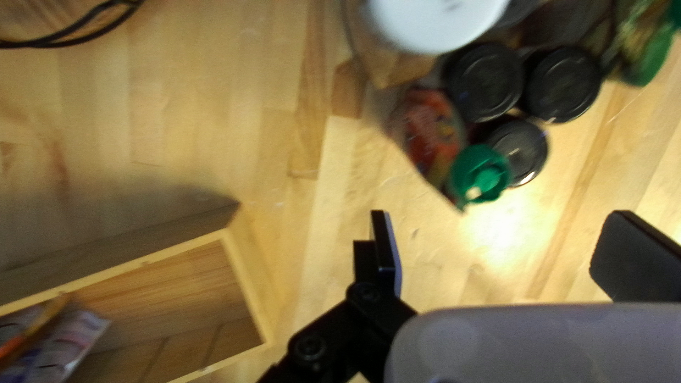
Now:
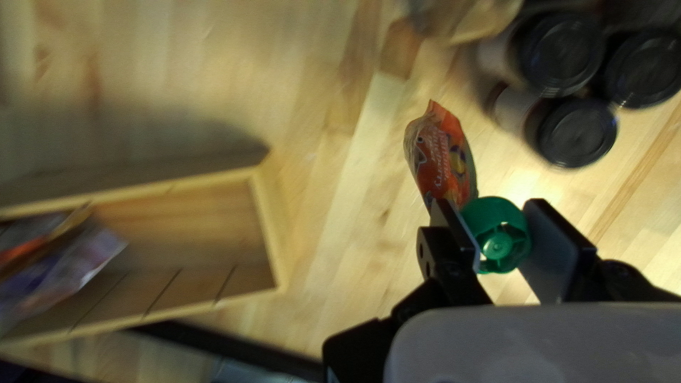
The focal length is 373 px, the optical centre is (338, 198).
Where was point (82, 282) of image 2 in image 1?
[67, 370]
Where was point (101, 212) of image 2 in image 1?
[79, 295]
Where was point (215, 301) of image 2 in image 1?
[203, 366]
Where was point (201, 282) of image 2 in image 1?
[191, 346]
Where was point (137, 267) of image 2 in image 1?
[124, 342]
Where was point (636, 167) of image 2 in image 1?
[584, 164]
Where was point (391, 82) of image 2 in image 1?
[345, 122]
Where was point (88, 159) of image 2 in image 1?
[60, 242]
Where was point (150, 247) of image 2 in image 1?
[135, 320]
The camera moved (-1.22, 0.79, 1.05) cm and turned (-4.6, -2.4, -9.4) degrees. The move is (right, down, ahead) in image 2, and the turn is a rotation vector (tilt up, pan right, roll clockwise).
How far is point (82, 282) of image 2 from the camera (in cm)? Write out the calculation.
Match in image 1: (67, 370)
Lens distortion: small
Corrected for the turn = (67, 370) rotated by (4.6, 2.4, 9.4) degrees = (77, 289)
Disparity in y = 289 − 282 = 7 px, too small to triangulate
Estimated depth ≈ 32.0 cm
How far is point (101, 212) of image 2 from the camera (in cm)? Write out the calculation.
Match in image 1: (79, 295)
Lens distortion: small
Corrected for the turn = (79, 295) rotated by (4.6, 2.4, 9.4) degrees = (95, 221)
Disparity in y = 221 − 212 = 9 px, too small to triangulate
Estimated depth ≈ 37.5 cm
